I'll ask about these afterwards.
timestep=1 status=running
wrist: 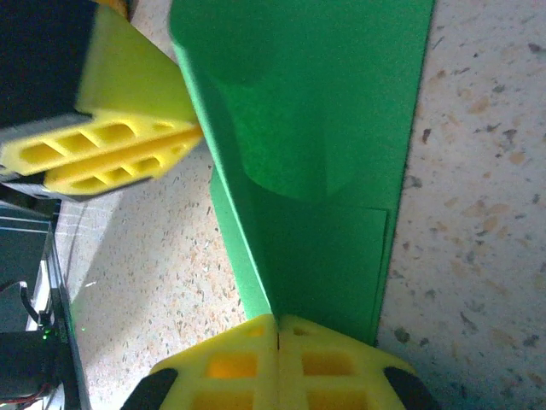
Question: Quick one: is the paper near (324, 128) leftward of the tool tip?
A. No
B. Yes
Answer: A.

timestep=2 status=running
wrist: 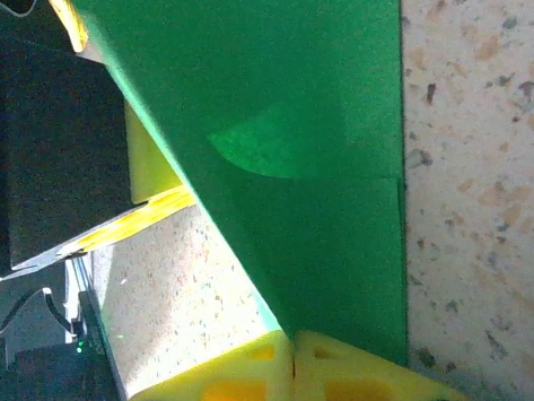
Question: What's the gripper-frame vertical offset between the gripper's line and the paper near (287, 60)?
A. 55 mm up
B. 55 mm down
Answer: A.

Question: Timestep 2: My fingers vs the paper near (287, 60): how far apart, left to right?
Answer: 2 mm to the left

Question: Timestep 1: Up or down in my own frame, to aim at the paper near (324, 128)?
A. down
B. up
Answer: B.

